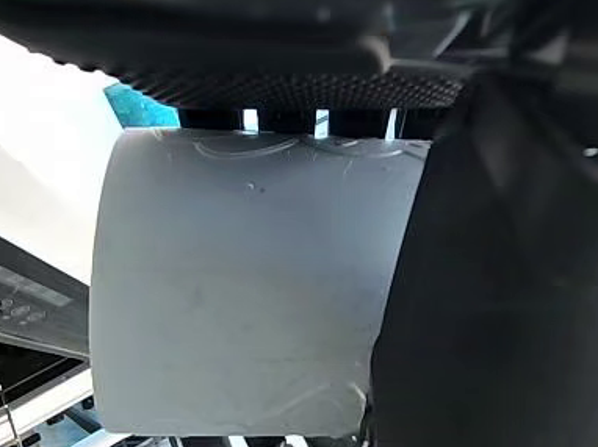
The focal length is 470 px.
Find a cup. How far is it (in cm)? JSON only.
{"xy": [243, 291], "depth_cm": 8.4}
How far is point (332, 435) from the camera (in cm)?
8.6
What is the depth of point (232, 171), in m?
0.089
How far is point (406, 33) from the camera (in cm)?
5.0
